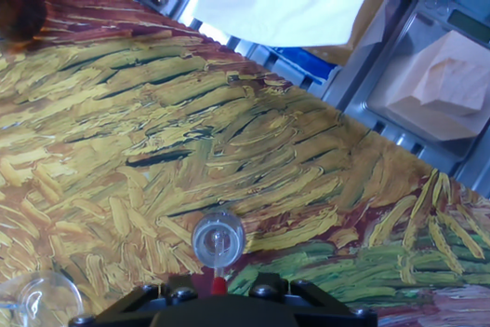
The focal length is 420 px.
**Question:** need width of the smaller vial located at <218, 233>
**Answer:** 4.0 centimetres

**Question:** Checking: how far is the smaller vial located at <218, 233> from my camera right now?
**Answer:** 32.6 centimetres

